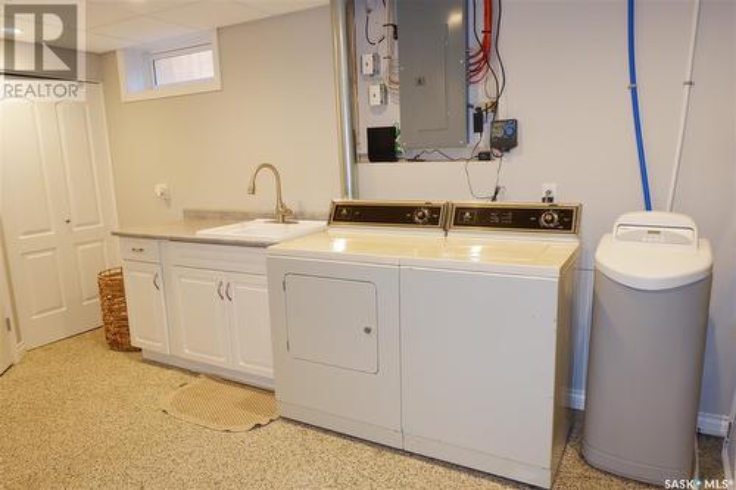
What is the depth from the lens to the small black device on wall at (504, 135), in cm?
248.2
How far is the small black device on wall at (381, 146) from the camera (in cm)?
287.9
